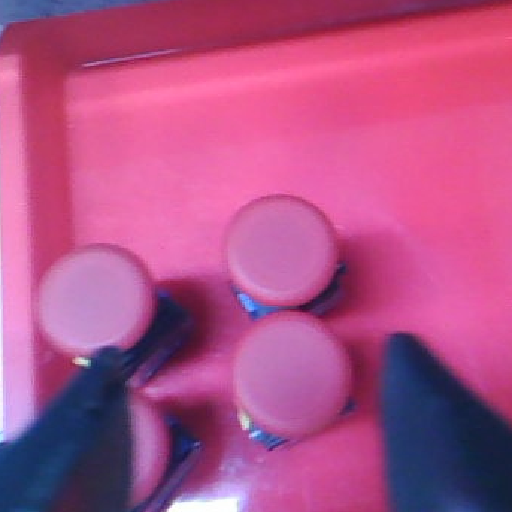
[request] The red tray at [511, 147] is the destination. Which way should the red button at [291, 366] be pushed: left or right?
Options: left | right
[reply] right
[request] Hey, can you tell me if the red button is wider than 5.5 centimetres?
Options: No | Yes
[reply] No
